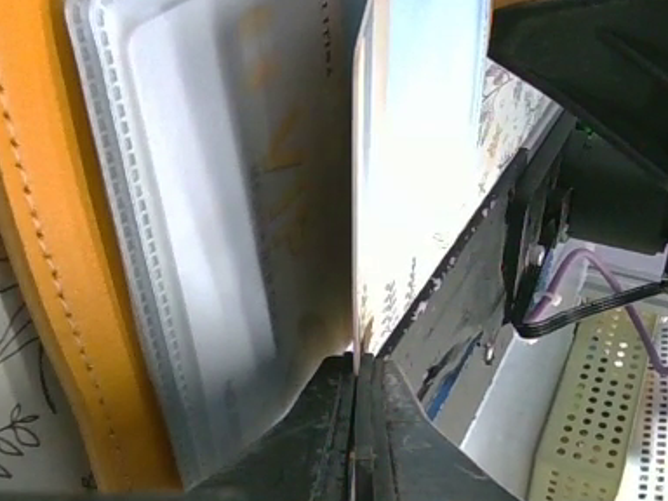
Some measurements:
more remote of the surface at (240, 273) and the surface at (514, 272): surface at (514, 272)
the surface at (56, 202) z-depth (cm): 8.6
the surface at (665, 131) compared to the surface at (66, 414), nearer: surface at (66, 414)
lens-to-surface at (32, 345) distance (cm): 9.7
